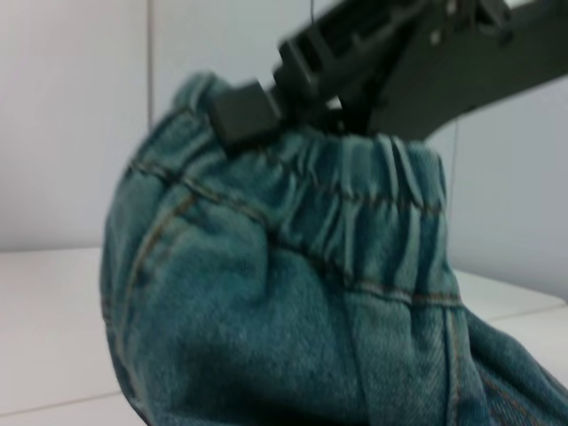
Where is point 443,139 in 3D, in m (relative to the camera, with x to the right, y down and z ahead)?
(0.287, -0.132, 0.944)

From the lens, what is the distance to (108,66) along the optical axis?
0.940m

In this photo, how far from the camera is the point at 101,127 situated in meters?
0.945

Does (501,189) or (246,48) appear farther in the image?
(246,48)

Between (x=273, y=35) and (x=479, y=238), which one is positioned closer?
(x=479, y=238)

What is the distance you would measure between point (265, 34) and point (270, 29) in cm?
1.5

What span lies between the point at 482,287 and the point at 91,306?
523mm

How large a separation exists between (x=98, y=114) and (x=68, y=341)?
1.780ft

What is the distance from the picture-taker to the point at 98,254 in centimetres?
89.1

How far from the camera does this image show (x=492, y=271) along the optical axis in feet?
2.798

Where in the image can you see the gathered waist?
(355, 177)

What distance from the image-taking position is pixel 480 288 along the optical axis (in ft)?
2.490

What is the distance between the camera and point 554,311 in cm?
66.1

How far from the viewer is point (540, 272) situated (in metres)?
0.786

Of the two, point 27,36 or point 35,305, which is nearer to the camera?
point 35,305

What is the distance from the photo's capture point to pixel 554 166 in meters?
0.774

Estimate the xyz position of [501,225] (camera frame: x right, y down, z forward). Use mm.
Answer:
(345, 16, 842)

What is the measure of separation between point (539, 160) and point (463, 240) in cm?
17.7
